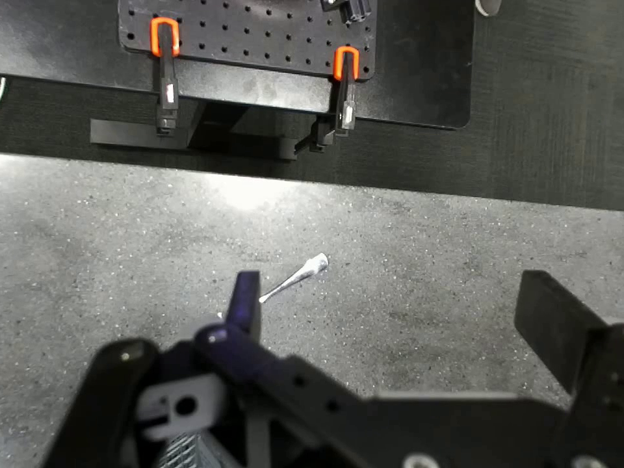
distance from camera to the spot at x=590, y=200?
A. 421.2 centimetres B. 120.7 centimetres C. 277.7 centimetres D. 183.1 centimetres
D. 183.1 centimetres
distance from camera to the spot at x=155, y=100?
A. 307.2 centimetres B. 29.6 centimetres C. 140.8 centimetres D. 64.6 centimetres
C. 140.8 centimetres
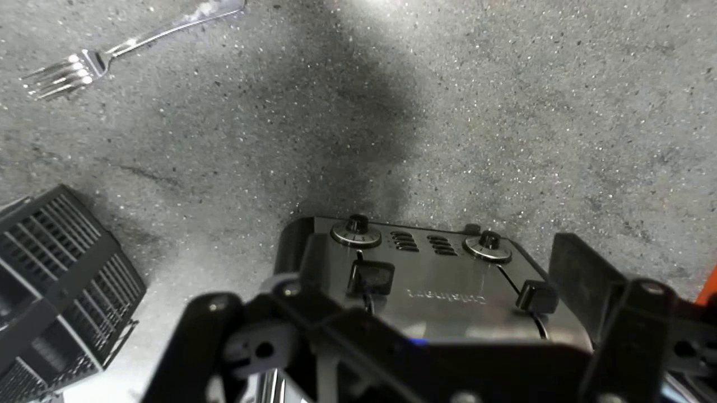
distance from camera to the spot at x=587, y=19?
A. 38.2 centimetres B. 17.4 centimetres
A. 38.2 centimetres
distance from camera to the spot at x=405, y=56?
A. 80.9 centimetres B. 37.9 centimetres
B. 37.9 centimetres
